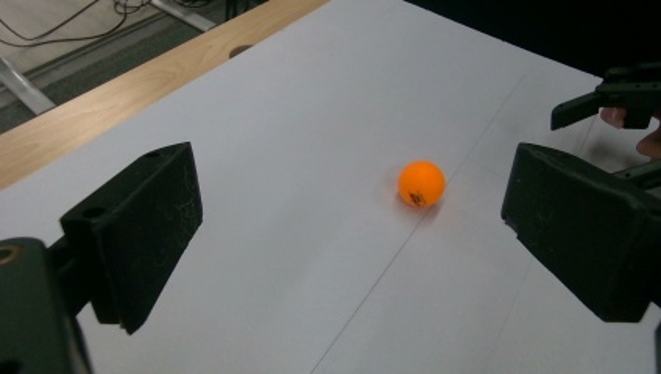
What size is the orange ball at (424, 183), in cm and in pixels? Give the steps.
Actual size ≈ 3.8 cm
Edge pixels: (399, 183), (445, 183)
Size in the image = 445 - 399 = 46 px
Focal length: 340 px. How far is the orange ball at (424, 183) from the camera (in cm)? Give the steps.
Depth = focal length × actual size / size in the image = 340 × 3.8 / 46 = 28.1 cm
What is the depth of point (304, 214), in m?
0.295
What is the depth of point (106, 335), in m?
0.227
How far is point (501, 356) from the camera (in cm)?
23.6
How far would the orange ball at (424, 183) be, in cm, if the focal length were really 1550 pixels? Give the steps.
Depth = focal length × actual size / size in the image = 1550 × 3.8 / 46 = 128.0 cm
